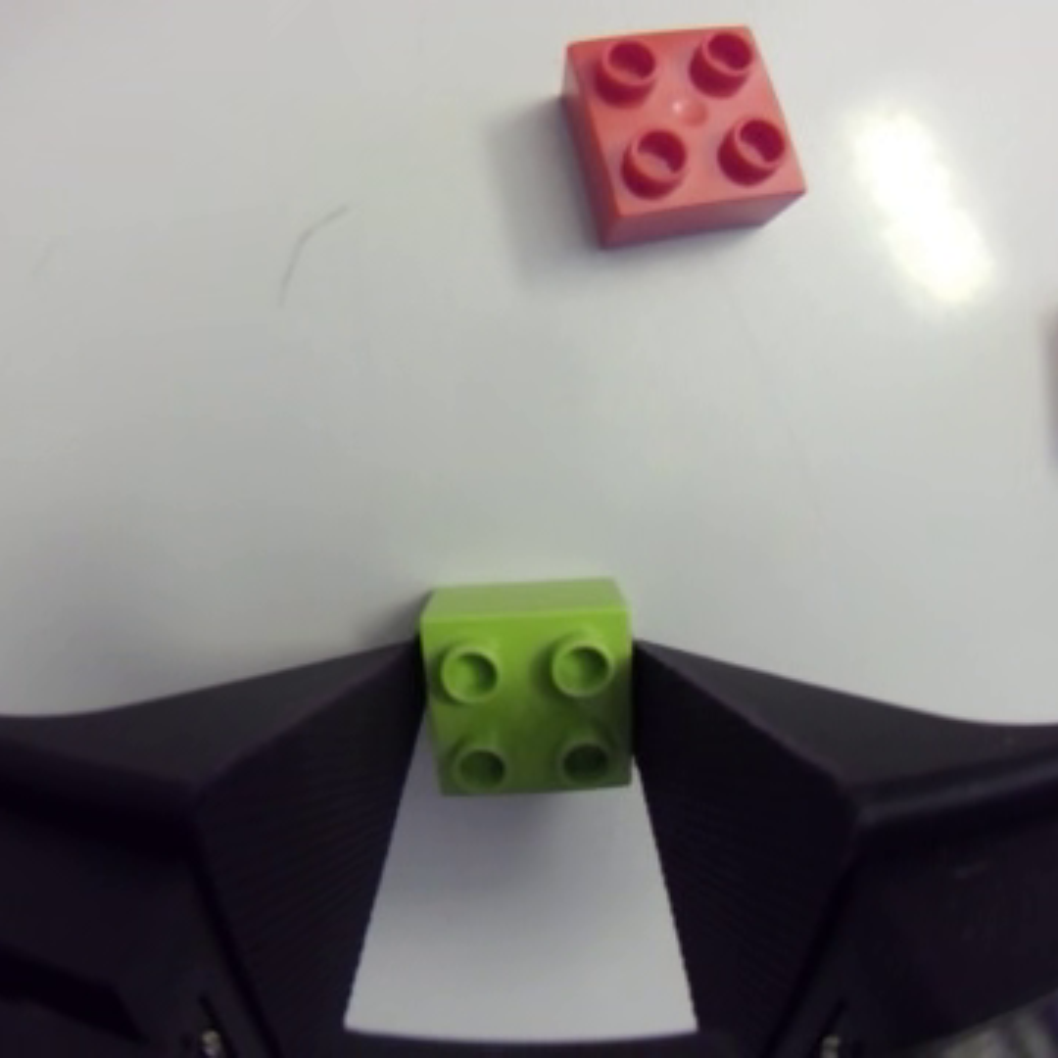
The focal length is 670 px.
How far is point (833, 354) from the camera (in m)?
0.110
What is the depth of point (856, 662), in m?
0.116
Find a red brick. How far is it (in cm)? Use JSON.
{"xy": [683, 133], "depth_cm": 8.9}
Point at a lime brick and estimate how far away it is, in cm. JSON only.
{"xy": [527, 686], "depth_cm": 9.4}
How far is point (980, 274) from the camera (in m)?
0.108
